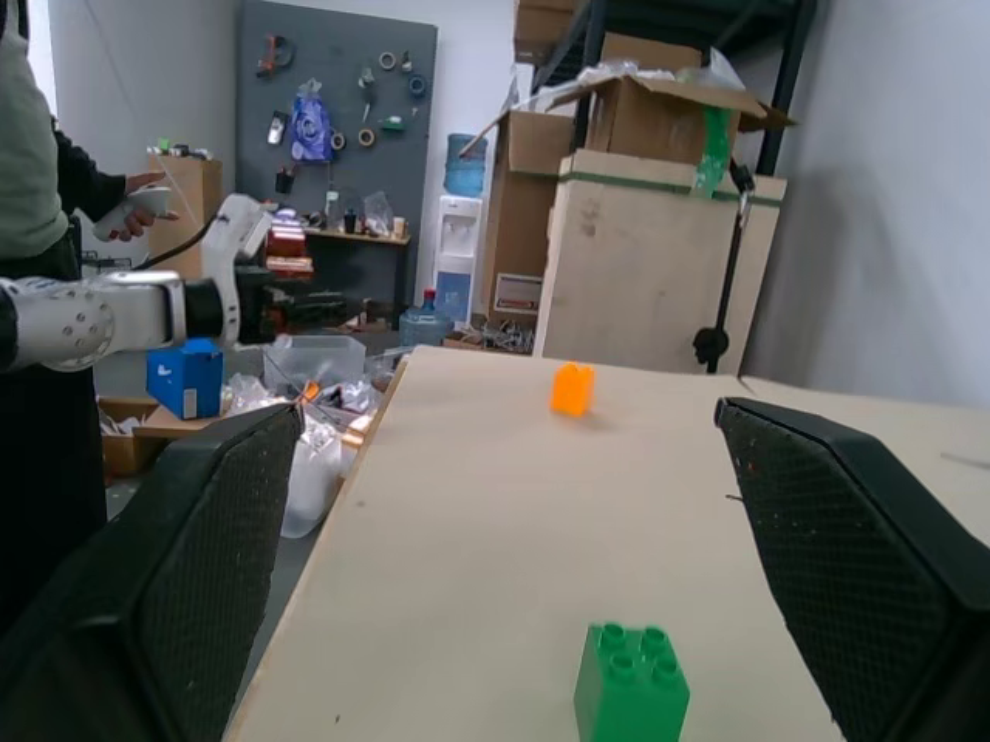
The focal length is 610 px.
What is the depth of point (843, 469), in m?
0.072
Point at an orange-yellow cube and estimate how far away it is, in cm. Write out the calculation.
Position in the image: (573, 387)
Endpoints: (569, 417), (576, 363)
Size in the image = sqrt((576 - 569)**2 + (417 - 363)**2) = 54 px
Real size ~ 5.1 cm
Depth = focal length * real size / size in the image = 610 * 5.1 / 54 = 57.6 cm
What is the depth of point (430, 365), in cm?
66.5
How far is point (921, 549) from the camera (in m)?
0.060
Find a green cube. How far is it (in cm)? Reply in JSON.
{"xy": [631, 680], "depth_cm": 21.1}
